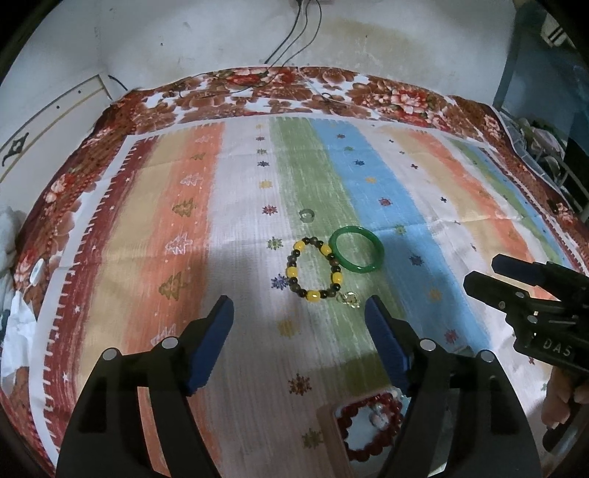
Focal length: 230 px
What's the depth to point (480, 218)? (Unit: m) Answer: 0.364
Give the depth of point (315, 362) relative to the camera. (Unit: m) Answer: 0.201
If I drew a straight line from point (424, 222) to point (324, 131), how long would it be? (Unit: m) Answer: 0.327
